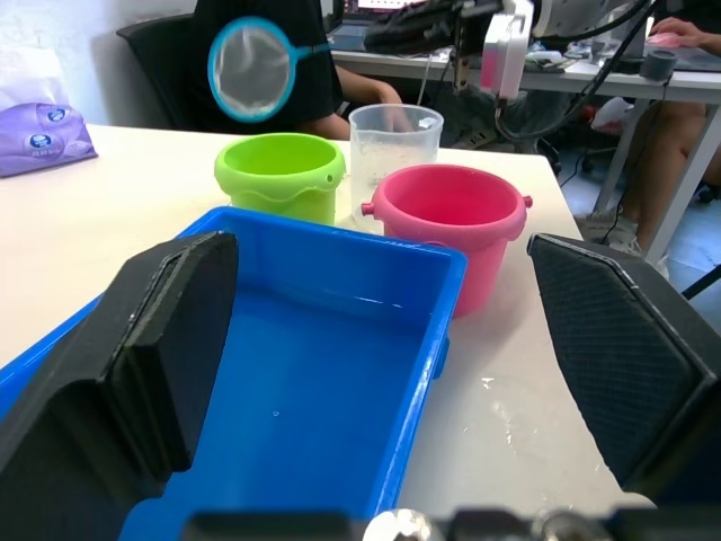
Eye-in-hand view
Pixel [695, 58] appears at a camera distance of 41 inches.
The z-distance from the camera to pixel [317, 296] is 13 inches.
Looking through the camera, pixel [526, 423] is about 10 inches away.
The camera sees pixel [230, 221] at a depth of 13 inches.
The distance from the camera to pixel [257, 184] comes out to 14 inches.
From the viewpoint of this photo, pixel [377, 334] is 12 inches away.
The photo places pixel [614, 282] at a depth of 3 inches.
